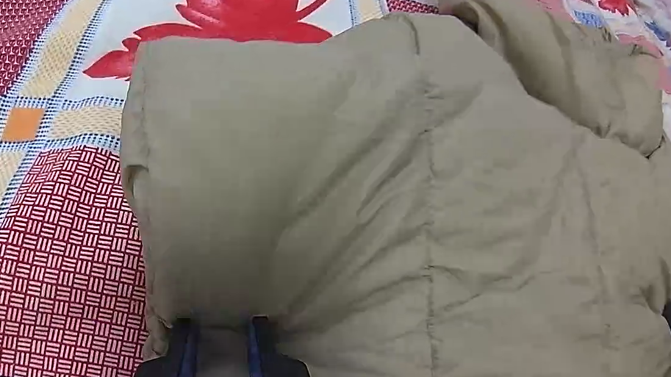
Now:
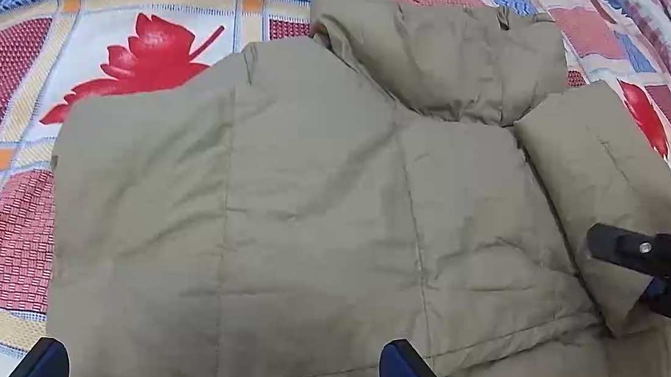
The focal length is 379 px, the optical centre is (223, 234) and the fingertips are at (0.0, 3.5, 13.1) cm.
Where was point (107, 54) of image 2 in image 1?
out of view
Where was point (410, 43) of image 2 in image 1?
[569, 51]
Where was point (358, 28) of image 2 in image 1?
[513, 21]
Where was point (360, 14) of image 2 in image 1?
[513, 7]
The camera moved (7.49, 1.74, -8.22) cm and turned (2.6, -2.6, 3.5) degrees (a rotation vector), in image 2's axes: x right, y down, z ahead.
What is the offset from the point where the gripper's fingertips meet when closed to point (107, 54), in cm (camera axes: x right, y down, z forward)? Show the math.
In image 1: out of view, so can't triangulate
Depth by eye ≈ 28.4 cm
Right of the camera ≈ -9.8 cm
Down from the camera ≈ -15.2 cm
Offset = (right, down, depth) - fingertips = (-9.8, -15.2, 28.4) - (0.0, 3.5, 13.1) = (-9.8, -18.7, 15.3) cm
Between the fingers? no
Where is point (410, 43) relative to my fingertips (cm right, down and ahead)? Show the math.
In image 1: (569, 51)
Lens distortion: too large to triangulate
Depth by eye ≈ 21.1 cm
Right of the camera ≈ 12.7 cm
Down from the camera ≈ -13.0 cm
Offset = (right, down, depth) - fingertips = (12.7, -13.0, 21.1) - (0.0, 3.5, 13.1) = (12.7, -16.5, 8.0) cm
Between the fingers? no
